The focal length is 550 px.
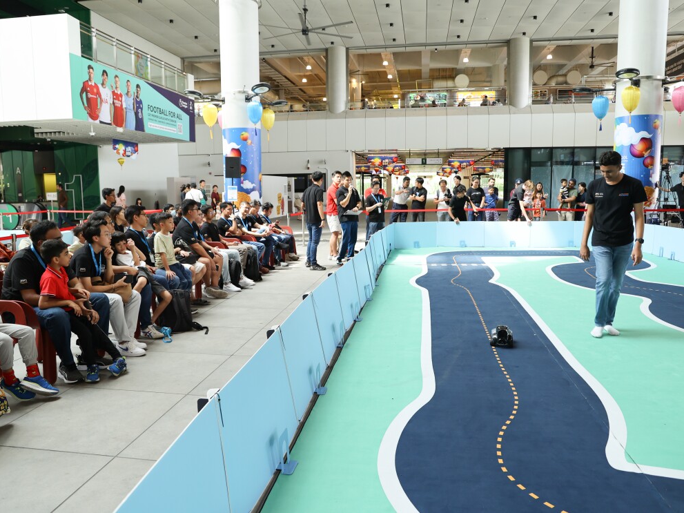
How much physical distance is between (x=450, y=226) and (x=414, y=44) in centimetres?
1420

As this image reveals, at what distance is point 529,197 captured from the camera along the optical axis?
15.7 meters

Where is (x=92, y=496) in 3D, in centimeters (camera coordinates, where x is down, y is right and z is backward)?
(126, -131, -285)

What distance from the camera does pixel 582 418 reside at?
3.76 metres

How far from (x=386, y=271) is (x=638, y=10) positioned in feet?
30.0

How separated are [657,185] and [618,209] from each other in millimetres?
10277

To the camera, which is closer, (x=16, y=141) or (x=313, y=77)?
(x=16, y=141)

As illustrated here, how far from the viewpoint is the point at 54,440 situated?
350 cm

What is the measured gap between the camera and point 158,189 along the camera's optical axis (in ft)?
74.7

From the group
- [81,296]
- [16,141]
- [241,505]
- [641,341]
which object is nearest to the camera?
[241,505]

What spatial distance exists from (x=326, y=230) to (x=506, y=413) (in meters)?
17.6

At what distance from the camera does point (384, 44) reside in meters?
25.0

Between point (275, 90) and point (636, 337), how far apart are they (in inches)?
1267

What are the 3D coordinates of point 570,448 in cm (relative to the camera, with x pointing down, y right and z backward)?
(116, 138, -333)

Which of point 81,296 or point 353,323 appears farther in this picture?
point 353,323

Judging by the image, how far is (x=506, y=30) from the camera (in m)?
23.2

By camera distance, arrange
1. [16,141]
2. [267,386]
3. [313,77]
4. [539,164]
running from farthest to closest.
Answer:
[313,77] > [539,164] > [16,141] > [267,386]

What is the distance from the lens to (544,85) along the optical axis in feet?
103

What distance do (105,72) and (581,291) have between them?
12.4 m

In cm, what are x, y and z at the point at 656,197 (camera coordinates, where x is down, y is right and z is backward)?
(-150, 803, -1420)

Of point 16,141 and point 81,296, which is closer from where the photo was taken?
point 81,296

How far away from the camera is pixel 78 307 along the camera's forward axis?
4427 millimetres

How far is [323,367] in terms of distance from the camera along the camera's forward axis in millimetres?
4521
